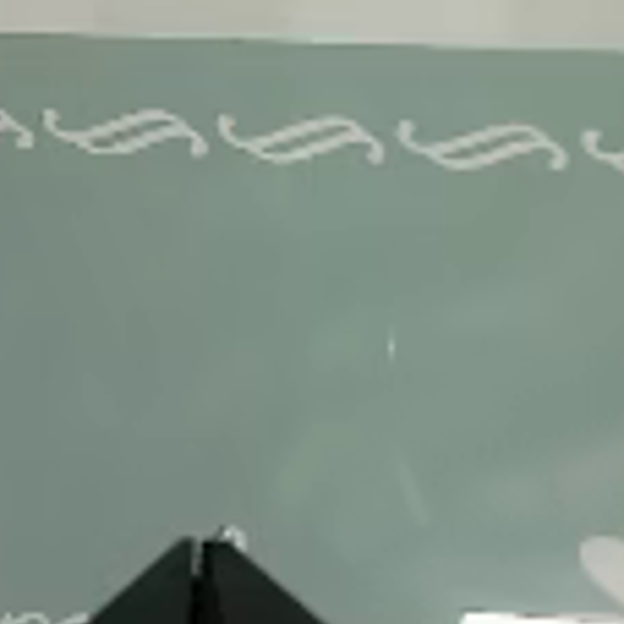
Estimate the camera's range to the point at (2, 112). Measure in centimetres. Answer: 26.3
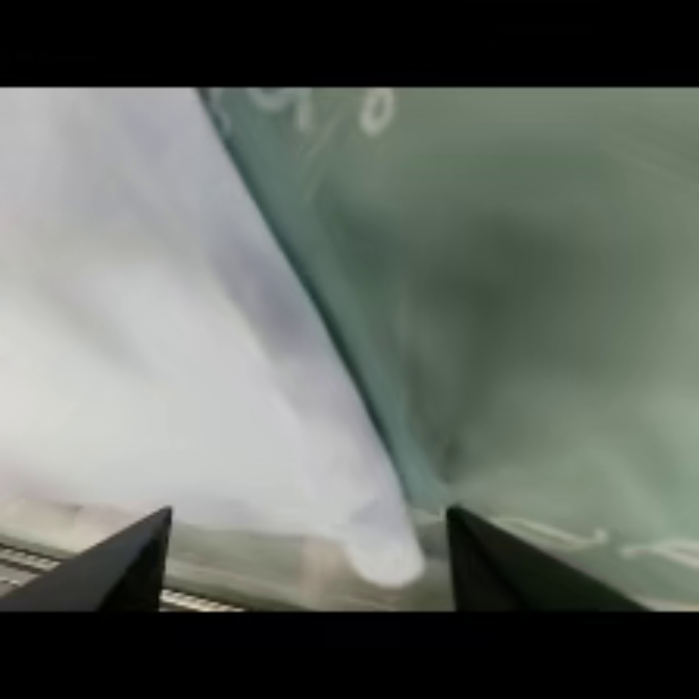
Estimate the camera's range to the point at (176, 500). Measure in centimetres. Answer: 26.3
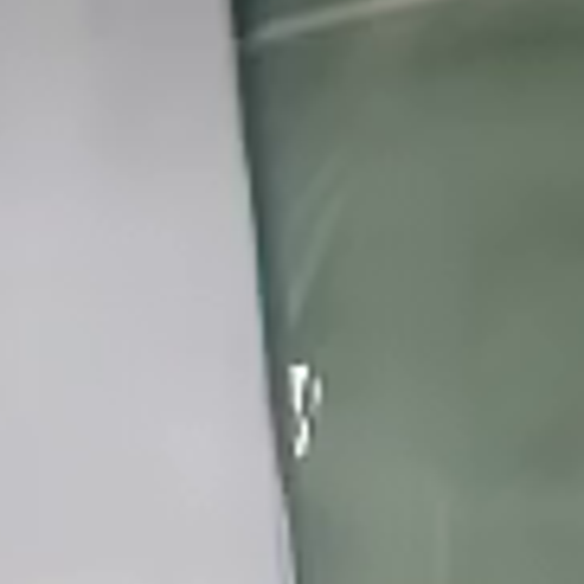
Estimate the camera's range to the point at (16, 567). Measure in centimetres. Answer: 25.8
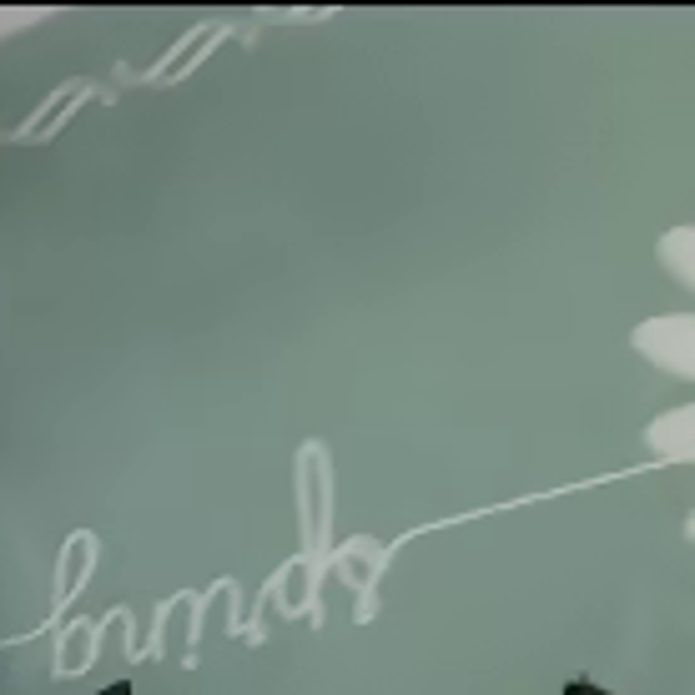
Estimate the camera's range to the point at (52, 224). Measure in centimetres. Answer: 28.9
